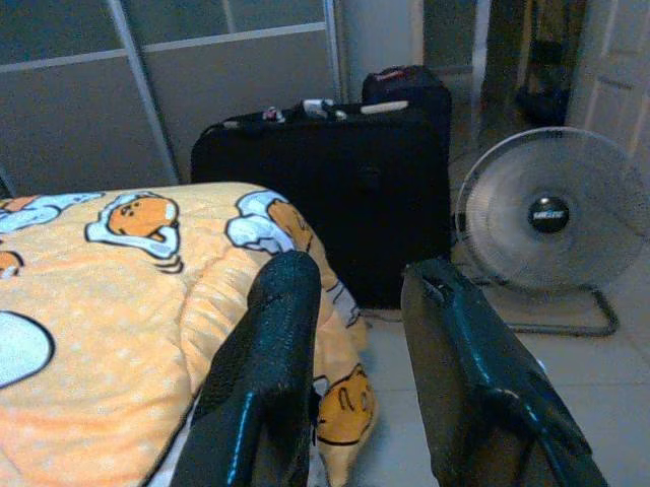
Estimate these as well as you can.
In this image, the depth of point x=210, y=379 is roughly 0.066 metres.
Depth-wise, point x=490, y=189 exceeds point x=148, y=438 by 0.803 metres.
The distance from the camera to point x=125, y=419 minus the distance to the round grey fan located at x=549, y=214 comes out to -0.715 metres.
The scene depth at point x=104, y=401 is 0.353 metres.
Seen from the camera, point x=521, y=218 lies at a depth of 1.092 metres.
